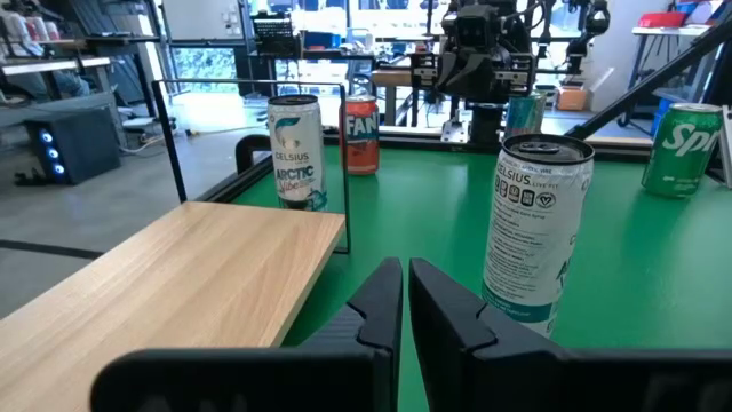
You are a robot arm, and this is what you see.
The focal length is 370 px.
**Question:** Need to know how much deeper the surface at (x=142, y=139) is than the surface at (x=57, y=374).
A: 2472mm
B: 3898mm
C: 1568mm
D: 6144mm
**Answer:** B

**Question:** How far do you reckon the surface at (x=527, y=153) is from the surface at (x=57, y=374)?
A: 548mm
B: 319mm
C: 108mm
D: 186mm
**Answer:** B

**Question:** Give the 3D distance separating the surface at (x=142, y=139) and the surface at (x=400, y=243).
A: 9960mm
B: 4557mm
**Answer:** B

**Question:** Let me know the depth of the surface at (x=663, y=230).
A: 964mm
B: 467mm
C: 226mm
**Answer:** B

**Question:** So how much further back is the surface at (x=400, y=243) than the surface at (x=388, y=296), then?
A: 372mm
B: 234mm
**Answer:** A

